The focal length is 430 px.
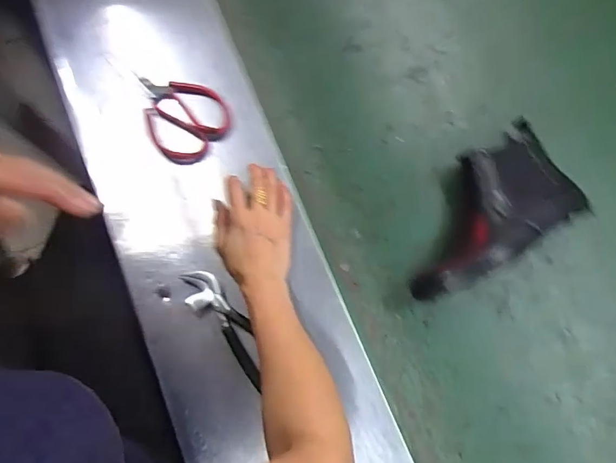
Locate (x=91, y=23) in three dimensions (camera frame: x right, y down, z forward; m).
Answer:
(-0.300, -0.288, 0.600)

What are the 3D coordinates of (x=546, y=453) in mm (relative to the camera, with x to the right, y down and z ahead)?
(282, 262, 513)

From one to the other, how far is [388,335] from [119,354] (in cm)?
32.0

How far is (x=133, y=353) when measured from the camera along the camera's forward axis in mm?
505

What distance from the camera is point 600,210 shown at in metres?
0.797

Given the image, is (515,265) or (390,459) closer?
(390,459)

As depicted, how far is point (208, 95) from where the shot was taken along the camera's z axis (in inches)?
22.82

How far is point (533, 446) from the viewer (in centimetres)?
51.4

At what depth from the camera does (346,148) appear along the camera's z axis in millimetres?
611

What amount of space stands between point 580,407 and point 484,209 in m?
0.267

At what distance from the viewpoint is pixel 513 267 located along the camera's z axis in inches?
21.57

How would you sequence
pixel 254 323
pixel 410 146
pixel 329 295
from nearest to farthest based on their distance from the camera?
pixel 254 323 → pixel 329 295 → pixel 410 146

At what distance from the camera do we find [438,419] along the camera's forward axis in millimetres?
511

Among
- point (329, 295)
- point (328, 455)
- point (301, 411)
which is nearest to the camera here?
point (328, 455)

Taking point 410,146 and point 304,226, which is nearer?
point 304,226

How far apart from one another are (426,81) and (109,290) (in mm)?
502

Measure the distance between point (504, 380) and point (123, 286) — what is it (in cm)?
47.7

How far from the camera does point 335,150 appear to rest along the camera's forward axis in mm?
608

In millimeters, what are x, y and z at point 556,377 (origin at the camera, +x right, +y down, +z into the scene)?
(304, 178, 530)

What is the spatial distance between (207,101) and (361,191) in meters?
0.241

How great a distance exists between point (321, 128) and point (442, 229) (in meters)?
0.217

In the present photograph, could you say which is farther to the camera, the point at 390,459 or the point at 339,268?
the point at 339,268

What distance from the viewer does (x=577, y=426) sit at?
1.708 feet
